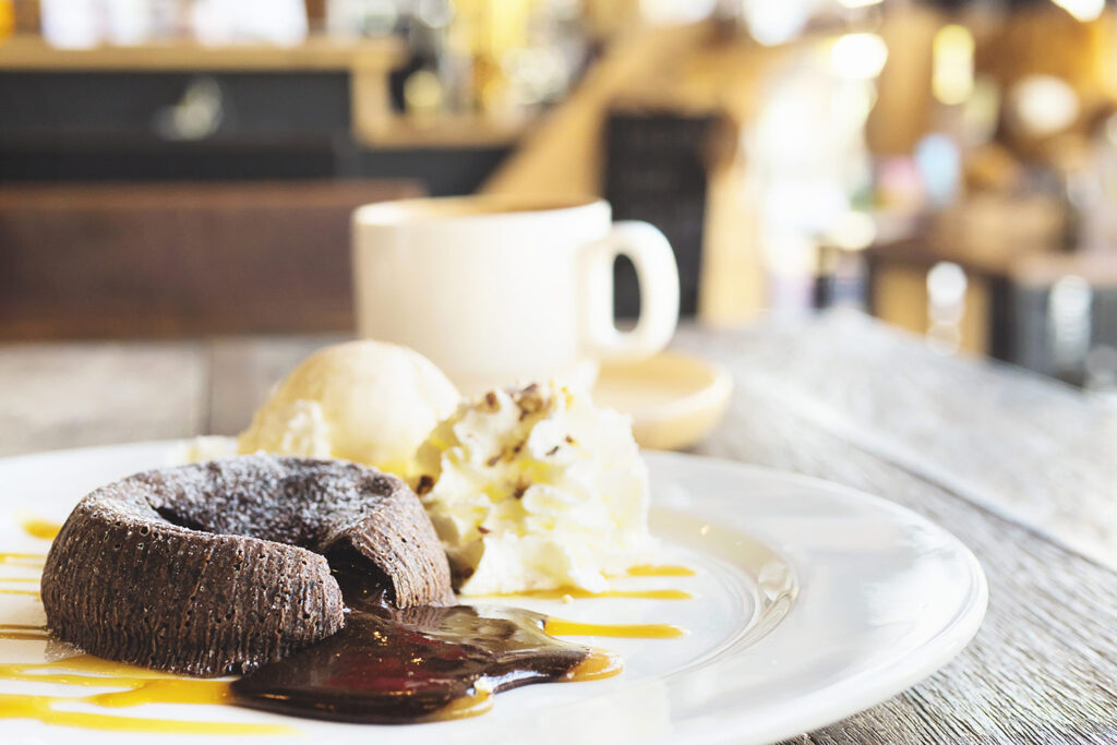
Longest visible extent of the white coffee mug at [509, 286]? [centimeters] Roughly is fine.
10 cm
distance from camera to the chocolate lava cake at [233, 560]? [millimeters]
336 mm
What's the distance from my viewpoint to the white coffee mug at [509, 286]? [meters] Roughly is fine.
0.51 m
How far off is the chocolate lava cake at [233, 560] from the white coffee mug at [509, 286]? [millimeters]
193 mm
